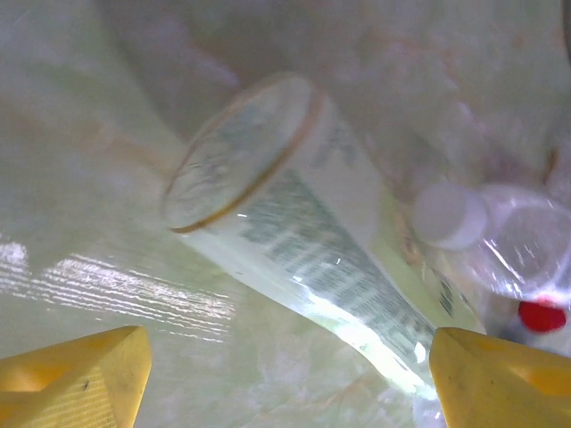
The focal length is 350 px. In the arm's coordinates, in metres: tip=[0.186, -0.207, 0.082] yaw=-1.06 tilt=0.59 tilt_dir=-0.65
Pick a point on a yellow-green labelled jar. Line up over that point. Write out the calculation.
Yellow-green labelled jar: at (294, 224)
Going straight down, the gripper lands at: (260, 294)
Offset right in the image: about 0.004 m
Offset up in the image: about 0.026 m
Image right, in the arm's axes = (cos(yaw), sin(yaw)) = (cos(-1.06), sin(-1.06)) = (0.489, -0.872)
Image up, in the arm's axes = (-sin(yaw), cos(yaw)) = (0.872, 0.489)
Move = offset right * image right + offset up * image up = 0.004 * (0.489, -0.872) + 0.026 * (0.872, 0.489) = (0.025, 0.009) m
Target = tip + move = (0.186, -0.207) + (0.025, 0.009) = (0.211, -0.198) m
Distance to move = sqrt(0.025^2 + 0.009^2) = 0.027 m
Lined up already (within 0.02 m)? 0.027 >= 0.02, so no
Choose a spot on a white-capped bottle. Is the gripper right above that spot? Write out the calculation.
White-capped bottle: at (451, 215)
Going straight down, the gripper lands at: (260, 294)
Offset right in the image: about 0.105 m
Offset up in the image: about 0.009 m
Image right, in the arm's axes = (cos(yaw), sin(yaw)) = (cos(-1.06), sin(-1.06)) = (0.489, -0.872)
Image up, in the arm's axes = (-sin(yaw), cos(yaw)) = (0.872, 0.489)
Move = offset right * image right + offset up * image up = 0.105 * (0.489, -0.872) + 0.009 * (0.872, 0.489) = (0.059, -0.087) m
Target = tip + move = (0.186, -0.207) + (0.059, -0.087) = (0.245, -0.294) m
Distance to move = sqrt(0.059^2 + (-0.087)^2) = 0.105 m
Lined up (within 0.02 m)? 0.105 >= 0.02, so no
